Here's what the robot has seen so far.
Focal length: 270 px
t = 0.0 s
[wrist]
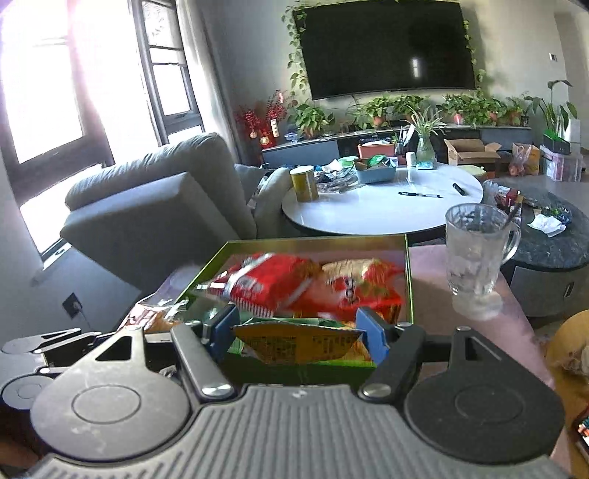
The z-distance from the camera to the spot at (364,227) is 0.71 metres.
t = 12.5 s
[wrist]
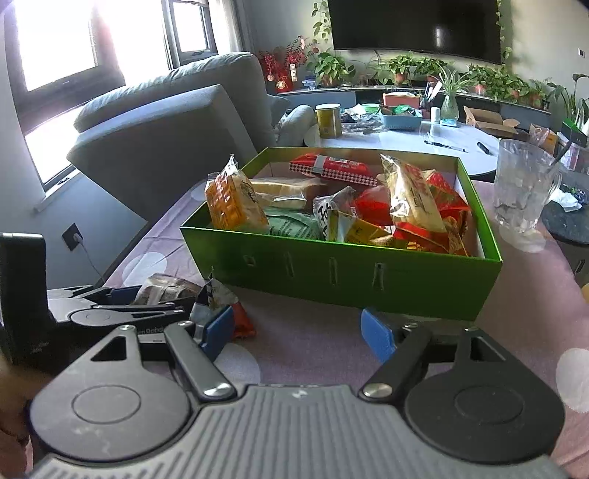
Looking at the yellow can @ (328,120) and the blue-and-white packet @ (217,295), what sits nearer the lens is the blue-and-white packet.
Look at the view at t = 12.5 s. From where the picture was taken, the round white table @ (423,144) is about 0.77 metres away.
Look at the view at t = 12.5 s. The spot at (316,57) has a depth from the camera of 1.90 metres.
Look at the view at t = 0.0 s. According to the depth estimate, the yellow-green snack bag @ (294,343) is 0.12 metres from the camera.
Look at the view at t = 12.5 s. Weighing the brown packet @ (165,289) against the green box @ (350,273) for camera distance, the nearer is the green box.
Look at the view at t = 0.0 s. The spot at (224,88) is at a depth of 2.04 metres.
